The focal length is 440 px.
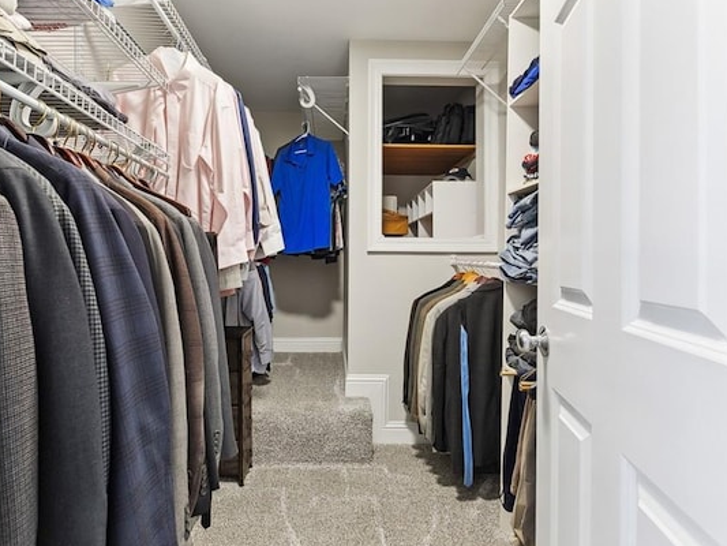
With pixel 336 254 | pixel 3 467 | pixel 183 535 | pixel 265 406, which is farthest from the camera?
pixel 336 254

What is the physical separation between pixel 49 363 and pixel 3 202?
0.18m

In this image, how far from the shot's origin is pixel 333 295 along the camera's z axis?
136 inches

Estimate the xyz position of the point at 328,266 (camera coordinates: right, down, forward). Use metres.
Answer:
(-0.28, -0.05, 3.43)

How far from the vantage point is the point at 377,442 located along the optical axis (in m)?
2.32

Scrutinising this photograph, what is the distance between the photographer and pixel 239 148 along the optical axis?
1.58 m

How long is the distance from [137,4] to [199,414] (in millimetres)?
1451

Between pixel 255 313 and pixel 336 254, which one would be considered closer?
pixel 255 313

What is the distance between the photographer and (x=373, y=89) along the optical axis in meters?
2.29

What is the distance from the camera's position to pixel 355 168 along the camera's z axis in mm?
2329

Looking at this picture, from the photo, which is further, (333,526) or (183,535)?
(333,526)

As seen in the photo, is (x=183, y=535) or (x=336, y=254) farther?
(x=336, y=254)

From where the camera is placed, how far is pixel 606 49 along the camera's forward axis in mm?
673

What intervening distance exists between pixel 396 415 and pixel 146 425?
1896 millimetres

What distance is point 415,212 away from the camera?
2.92 metres

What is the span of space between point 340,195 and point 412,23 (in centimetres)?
104

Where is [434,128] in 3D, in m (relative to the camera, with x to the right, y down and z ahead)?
(0.43, -0.88, 2.73)

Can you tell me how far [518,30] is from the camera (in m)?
1.50

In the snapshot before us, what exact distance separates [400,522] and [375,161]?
5.37ft

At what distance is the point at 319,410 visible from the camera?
2098 mm

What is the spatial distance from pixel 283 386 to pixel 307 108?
5.49 feet

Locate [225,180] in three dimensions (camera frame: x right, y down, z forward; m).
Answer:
(-0.48, -0.32, 1.52)

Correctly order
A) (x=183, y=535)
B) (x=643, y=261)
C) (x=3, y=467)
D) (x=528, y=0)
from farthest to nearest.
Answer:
(x=528, y=0) → (x=183, y=535) → (x=643, y=261) → (x=3, y=467)
